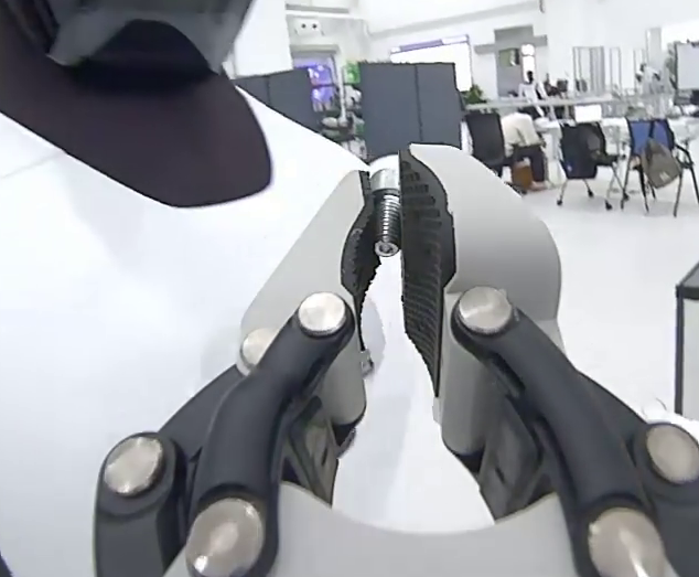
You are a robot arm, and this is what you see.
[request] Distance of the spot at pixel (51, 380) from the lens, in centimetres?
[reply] The camera is 24.0 cm from the spot at pixel (51, 380).
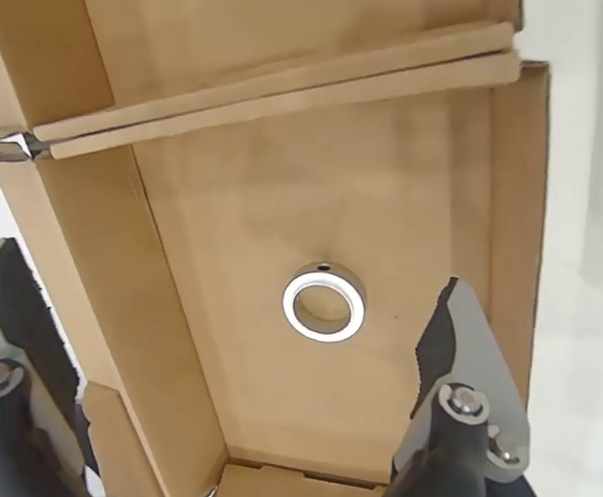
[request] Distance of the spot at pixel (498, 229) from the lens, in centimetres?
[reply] The camera is 21.5 cm from the spot at pixel (498, 229).
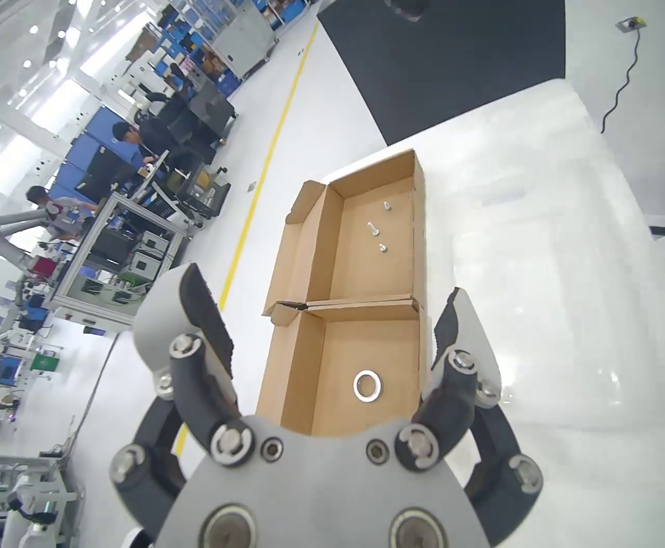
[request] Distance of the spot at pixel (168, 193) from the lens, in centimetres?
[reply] The camera is 291.5 cm from the spot at pixel (168, 193).
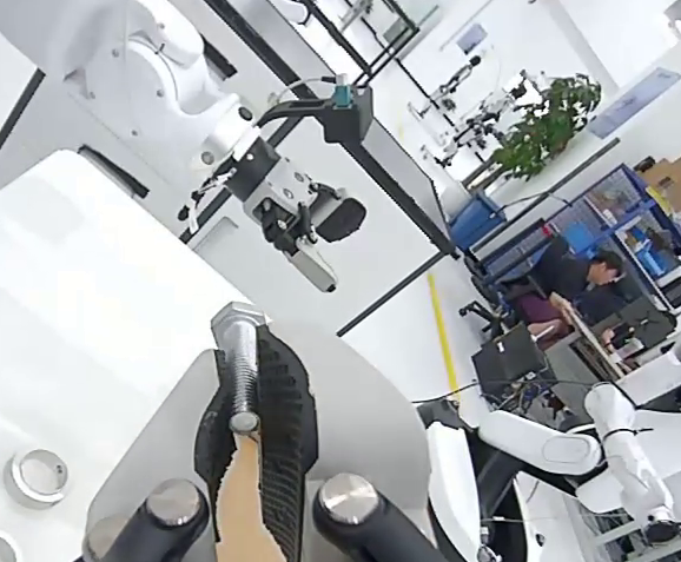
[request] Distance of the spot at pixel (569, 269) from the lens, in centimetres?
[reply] The camera is 434.7 cm from the spot at pixel (569, 269).
